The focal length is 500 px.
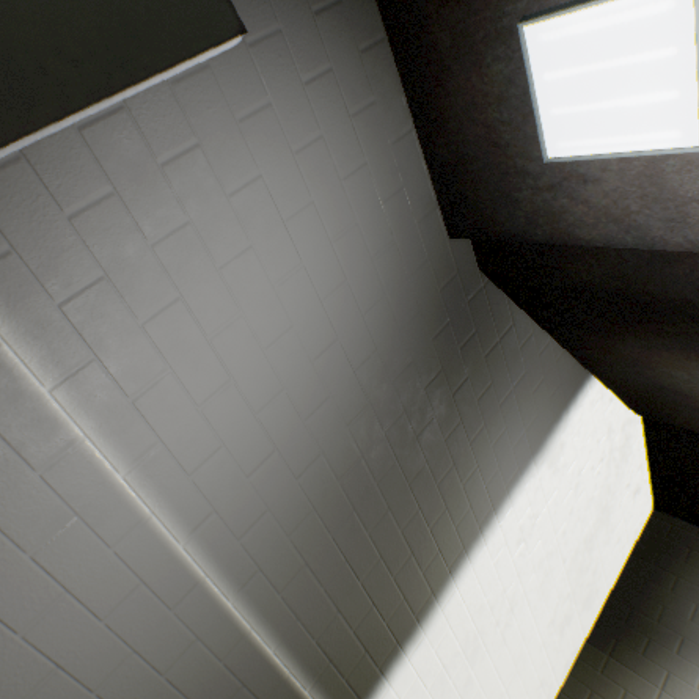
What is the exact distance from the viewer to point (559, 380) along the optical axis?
12.3 ft

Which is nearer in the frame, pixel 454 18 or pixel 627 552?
pixel 454 18

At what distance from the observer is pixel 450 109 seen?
6.79 ft

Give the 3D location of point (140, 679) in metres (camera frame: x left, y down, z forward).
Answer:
(0.78, 1.20, 1.92)

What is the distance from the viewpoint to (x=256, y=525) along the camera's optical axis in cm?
214

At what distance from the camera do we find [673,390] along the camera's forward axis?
3.62 meters

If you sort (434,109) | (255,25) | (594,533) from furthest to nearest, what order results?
(594,533) → (434,109) → (255,25)

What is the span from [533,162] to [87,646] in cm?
240

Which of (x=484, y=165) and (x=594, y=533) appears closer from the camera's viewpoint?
(x=484, y=165)

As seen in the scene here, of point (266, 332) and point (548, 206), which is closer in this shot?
point (266, 332)

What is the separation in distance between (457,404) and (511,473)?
0.90m

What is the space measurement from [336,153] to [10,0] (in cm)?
152

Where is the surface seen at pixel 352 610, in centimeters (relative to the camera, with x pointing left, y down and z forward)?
(0, 129, 269)

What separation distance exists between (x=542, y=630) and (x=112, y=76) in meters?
4.94

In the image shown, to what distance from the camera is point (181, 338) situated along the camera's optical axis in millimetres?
1712

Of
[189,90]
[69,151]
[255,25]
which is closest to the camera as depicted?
[69,151]

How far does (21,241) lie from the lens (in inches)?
51.7

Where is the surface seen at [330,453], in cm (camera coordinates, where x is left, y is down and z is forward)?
(10, 46, 234)

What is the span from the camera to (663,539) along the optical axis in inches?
219

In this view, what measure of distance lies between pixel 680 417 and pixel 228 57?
431 cm

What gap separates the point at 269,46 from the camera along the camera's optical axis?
1.68m

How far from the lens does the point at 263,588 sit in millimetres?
2238

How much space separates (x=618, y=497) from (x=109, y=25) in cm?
550
